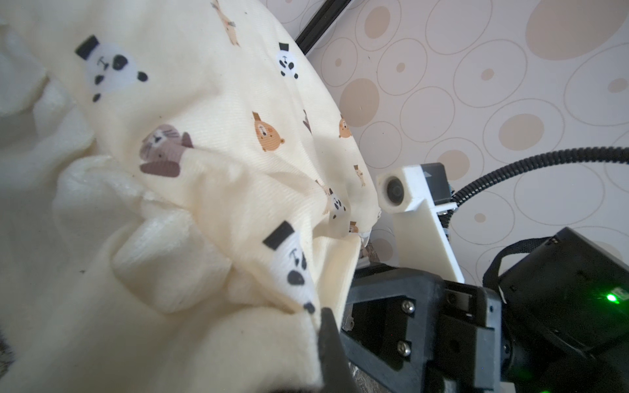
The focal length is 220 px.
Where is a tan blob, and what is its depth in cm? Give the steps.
Pixel: (521, 133)
Endpoints: (513, 116), (529, 148)
Size in the image = sqrt((529 - 513)**2 + (148 - 116)**2) = 36 px
Actual size ~ 5.9 cm
Depth = focal length * actual size / size in the image = 220 * 5.9 / 36 = 36.1 cm
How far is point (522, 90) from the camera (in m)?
0.376
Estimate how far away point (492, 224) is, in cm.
43.1
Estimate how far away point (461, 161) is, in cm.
44.1
